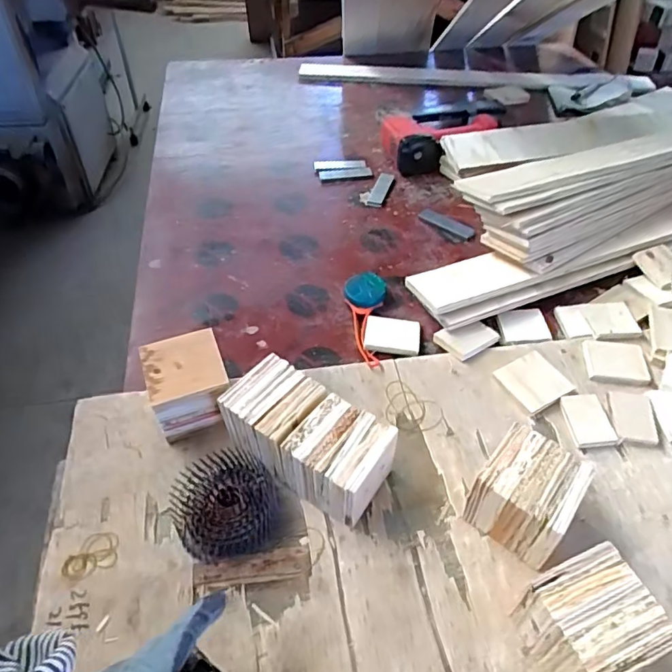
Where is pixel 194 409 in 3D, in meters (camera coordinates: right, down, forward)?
(-0.171, 0.089, 0.638)

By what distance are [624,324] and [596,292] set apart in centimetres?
7.9

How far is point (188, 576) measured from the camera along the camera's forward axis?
559 mm

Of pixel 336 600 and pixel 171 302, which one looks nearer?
pixel 336 600

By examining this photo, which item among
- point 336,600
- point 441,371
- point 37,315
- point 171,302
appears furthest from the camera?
point 37,315

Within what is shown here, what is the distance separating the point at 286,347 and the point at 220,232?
1.006 feet

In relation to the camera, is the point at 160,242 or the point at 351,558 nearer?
the point at 351,558

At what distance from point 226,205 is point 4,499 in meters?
1.046

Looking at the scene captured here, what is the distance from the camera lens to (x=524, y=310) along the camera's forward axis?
81.4 centimetres

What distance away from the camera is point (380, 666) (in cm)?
49.8

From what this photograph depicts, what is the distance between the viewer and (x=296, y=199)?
3.389 ft

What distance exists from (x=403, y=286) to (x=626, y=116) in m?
0.731

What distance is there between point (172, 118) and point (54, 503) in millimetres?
992

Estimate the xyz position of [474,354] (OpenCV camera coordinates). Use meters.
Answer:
(0.198, 0.027, 0.759)

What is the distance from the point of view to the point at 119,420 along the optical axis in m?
0.688

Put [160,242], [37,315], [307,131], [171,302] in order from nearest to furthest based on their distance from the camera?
[171,302], [160,242], [307,131], [37,315]

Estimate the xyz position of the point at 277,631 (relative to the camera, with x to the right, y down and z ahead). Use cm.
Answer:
(-5.8, 29.2, 52.4)

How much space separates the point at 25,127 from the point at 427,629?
2.412 meters

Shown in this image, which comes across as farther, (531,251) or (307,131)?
(307,131)

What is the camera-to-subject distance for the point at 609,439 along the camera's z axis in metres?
0.663

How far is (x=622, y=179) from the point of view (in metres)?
0.840

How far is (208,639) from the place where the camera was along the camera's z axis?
516 millimetres

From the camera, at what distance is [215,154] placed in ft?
3.815
